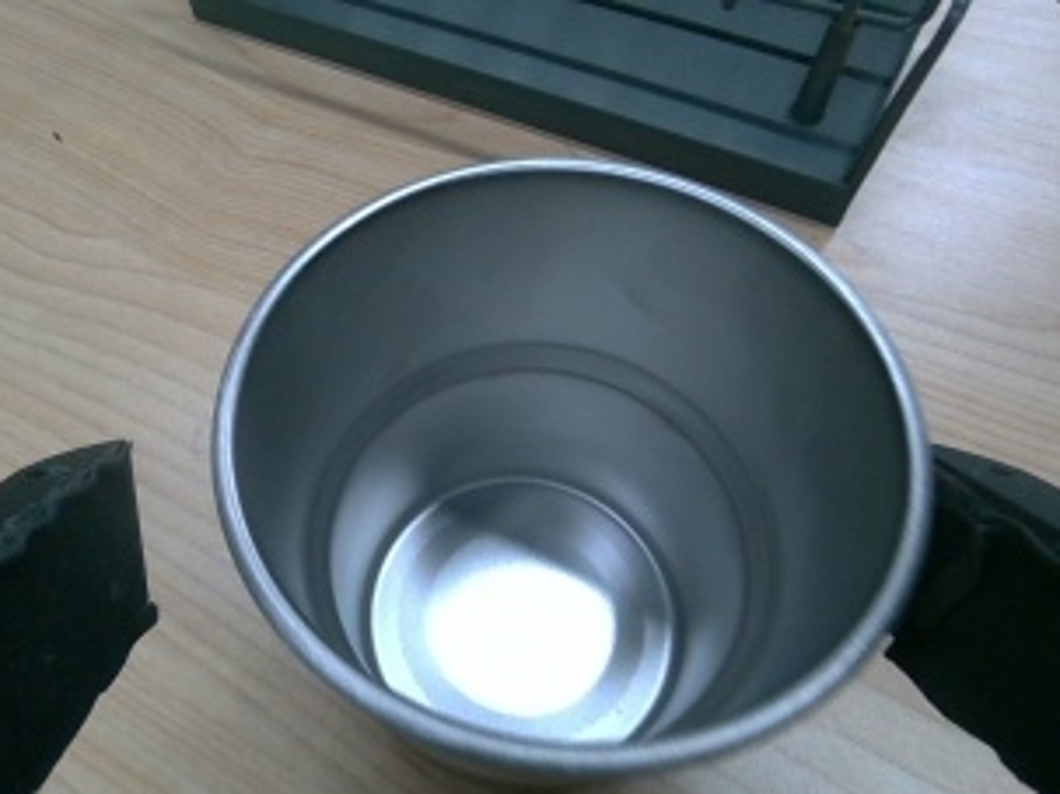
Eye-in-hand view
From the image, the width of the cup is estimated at 0.069 m.
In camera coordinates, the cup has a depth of 0.148 m.
